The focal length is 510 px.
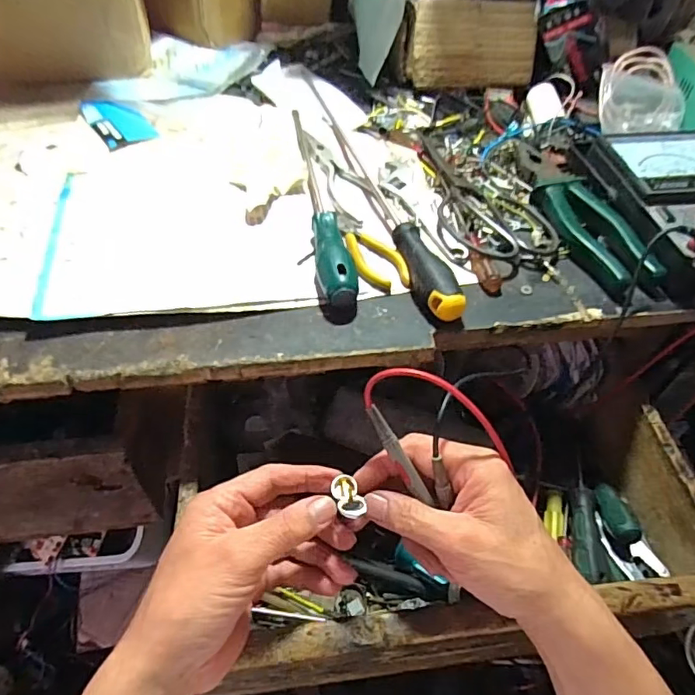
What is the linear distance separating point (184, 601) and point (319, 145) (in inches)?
16.17

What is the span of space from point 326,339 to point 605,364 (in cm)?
28.0

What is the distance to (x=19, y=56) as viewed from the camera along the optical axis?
21.75 inches

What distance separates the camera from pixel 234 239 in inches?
16.72

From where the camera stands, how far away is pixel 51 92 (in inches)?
22.72

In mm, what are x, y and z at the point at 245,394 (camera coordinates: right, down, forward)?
(-97, 44, 486)

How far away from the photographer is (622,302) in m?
0.40

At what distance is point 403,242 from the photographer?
1.352 feet

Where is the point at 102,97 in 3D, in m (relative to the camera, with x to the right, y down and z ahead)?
(-0.269, -0.274, 0.565)

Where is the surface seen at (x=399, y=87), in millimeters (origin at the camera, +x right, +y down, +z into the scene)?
(61, -301, 596)

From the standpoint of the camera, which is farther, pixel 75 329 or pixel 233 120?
pixel 233 120

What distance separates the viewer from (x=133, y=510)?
0.45m

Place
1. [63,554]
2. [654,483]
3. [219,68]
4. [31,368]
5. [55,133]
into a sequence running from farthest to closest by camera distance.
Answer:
[63,554]
[219,68]
[55,133]
[654,483]
[31,368]

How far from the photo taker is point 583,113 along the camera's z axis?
0.55 metres

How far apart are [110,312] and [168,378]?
2.67 inches

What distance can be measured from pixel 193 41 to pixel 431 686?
101.6cm

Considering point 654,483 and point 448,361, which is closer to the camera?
point 654,483

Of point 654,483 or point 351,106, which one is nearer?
point 654,483

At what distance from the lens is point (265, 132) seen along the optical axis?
521mm

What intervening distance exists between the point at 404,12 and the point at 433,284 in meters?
0.35

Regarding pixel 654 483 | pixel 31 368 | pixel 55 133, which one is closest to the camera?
pixel 31 368

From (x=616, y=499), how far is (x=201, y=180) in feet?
1.52

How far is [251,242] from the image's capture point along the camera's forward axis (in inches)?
16.69
